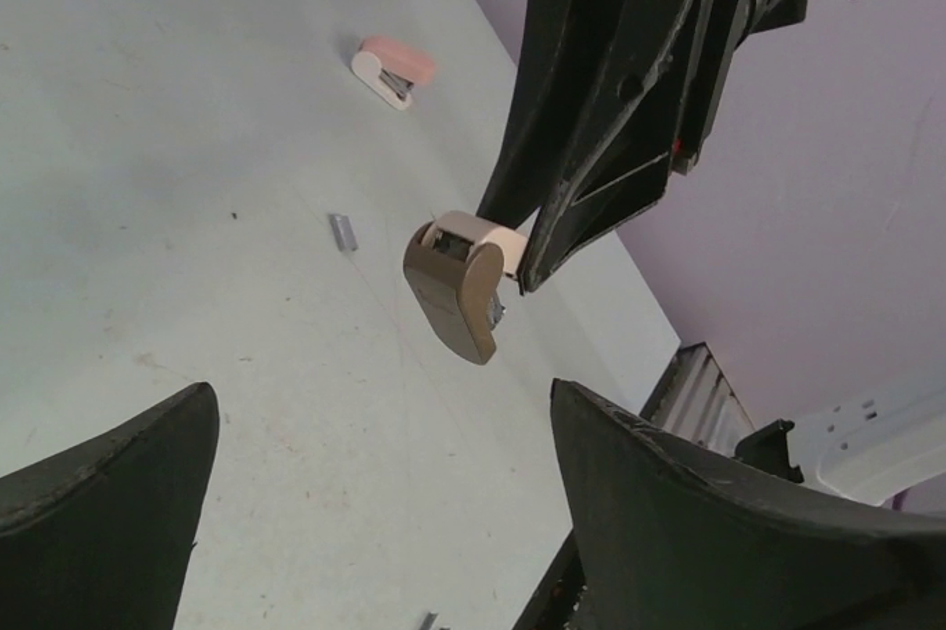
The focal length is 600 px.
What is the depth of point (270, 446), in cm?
33.1
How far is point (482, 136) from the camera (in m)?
0.61
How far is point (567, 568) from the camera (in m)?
0.45
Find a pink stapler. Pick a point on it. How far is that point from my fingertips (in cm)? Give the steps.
Where the fingertips would meet: pixel (383, 394), depth ≈ 14.9 cm
Pink stapler: pixel (392, 65), depth ≈ 50.3 cm
Ahead = object depth - fingertip depth = 50.3 - 14.9 = 35.4 cm
Right of the fingertips ≈ 0.4 cm
Down from the fingertips ≈ -23.6 cm
Straight-line distance = √(ahead² + right² + down²) = √(35.4² + 0.4² + (-23.6)²) = 42.5 cm
